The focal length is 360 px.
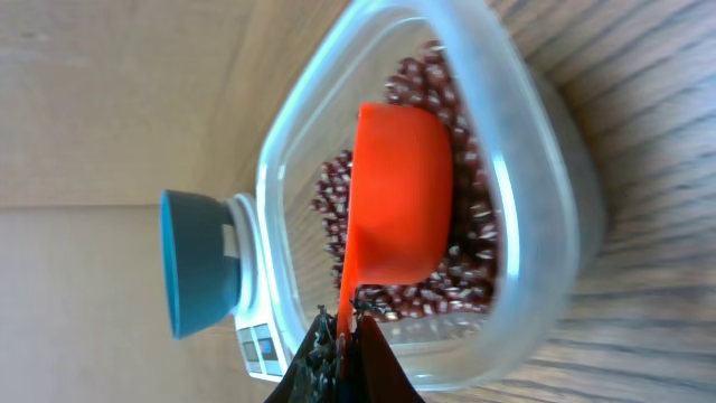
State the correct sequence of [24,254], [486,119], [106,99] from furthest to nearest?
[24,254] → [106,99] → [486,119]

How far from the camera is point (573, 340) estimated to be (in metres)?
0.14

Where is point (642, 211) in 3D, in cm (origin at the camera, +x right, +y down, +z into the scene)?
(9.1, 0.4, 11.4)

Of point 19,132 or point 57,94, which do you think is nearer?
point 57,94

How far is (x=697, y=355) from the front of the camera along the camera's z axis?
106mm

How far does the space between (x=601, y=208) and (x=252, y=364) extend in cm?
44.0

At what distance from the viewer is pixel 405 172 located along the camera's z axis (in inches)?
4.14

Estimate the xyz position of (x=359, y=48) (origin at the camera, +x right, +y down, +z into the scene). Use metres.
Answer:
(0.002, -0.053, 0.128)

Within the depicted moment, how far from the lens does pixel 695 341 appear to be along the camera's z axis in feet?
0.35

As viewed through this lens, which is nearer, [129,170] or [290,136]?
[290,136]

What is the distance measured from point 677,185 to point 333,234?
0.476 feet

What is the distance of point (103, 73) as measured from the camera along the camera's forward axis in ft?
1.67

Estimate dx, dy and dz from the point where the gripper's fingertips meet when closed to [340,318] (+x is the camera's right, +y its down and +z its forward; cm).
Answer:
(-0.3, -0.7, -1.1)

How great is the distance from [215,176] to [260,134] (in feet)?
0.90

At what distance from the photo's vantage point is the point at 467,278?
0.417 ft

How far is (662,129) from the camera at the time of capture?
0.356 feet

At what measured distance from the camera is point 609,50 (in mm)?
119

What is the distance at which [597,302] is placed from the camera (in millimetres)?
128

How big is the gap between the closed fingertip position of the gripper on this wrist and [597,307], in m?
0.09

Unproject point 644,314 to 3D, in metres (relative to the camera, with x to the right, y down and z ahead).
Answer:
(0.093, 0.037, 0.116)

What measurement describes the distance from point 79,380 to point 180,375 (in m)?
0.24

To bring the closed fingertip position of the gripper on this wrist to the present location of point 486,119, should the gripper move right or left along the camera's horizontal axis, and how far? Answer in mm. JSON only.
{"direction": "right", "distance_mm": 28}

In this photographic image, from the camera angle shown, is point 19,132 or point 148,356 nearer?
point 19,132

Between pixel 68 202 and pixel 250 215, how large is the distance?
0.82 metres

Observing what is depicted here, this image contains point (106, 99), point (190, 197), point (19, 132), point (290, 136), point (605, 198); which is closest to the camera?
point (605, 198)

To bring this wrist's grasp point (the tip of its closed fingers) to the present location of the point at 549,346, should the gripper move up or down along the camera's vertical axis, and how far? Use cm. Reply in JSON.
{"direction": "down", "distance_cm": 2.3}

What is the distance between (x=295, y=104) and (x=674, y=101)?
13.1 centimetres
